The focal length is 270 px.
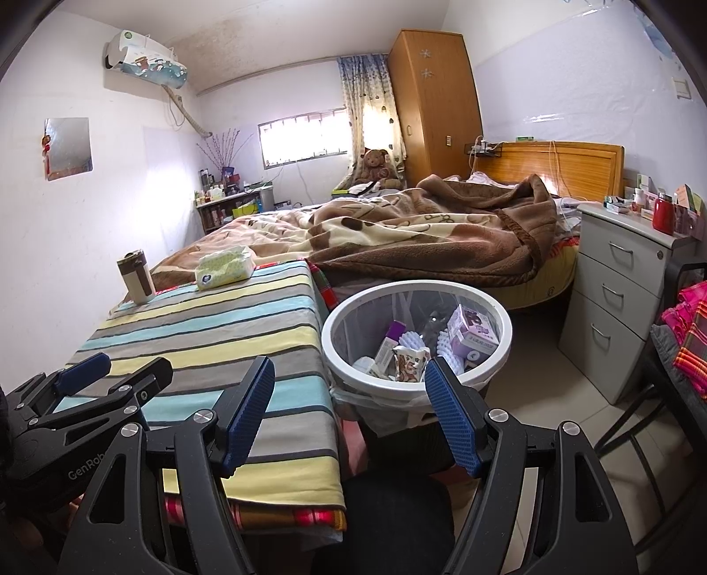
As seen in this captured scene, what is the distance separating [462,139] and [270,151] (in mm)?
1927

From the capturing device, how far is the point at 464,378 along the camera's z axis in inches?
8.84

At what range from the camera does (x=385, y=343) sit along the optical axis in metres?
0.396

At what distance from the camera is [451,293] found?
1.315 ft

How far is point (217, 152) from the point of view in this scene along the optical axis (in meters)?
2.480

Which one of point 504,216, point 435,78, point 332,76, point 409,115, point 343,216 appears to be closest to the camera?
point 504,216

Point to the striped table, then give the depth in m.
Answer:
(212, 336), 0.381 m

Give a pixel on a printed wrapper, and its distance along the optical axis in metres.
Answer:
[408,361], 0.307 metres

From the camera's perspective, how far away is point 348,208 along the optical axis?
3.504 feet

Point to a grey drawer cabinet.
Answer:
[623, 283]

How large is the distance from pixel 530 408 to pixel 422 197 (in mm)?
994

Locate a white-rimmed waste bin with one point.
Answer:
(418, 385)

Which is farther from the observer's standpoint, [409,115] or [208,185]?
[208,185]

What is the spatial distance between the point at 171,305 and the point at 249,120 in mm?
2736

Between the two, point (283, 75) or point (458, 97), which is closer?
point (458, 97)

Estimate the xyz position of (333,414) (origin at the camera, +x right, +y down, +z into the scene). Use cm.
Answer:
(-1.3, 11.7, 24.4)

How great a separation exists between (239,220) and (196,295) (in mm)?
1253

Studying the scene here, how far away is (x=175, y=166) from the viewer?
75.83 inches

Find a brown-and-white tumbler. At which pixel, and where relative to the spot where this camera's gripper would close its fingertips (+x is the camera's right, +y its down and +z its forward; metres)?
(135, 277), offset (-0.522, -0.075, 0.393)

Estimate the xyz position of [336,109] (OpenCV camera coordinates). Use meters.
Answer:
(-0.106, -1.930, 2.394)

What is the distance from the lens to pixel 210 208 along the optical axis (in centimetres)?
241.7

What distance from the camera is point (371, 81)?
2.167m
